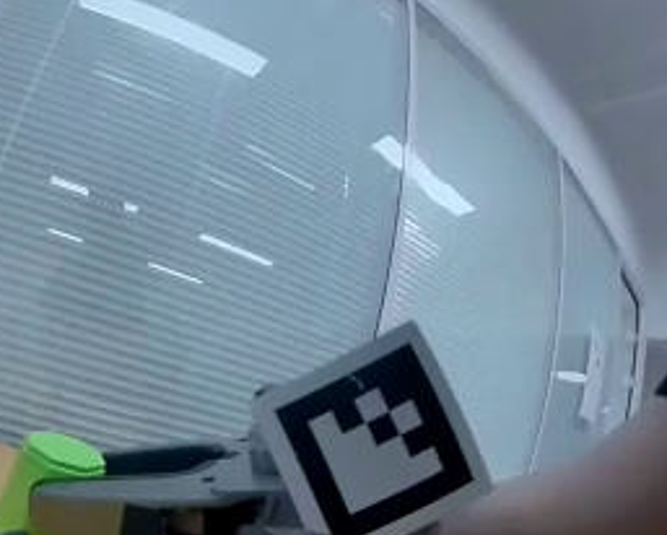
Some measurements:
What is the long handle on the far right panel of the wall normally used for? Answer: Opening a door
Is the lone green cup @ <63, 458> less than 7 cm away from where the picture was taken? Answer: No
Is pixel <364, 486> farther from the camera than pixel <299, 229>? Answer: No
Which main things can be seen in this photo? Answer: A glass partition with blinds, a door with a handle, a square black-and-white marker, a grey gripper, and a green object.
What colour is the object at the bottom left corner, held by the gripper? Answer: Bright green
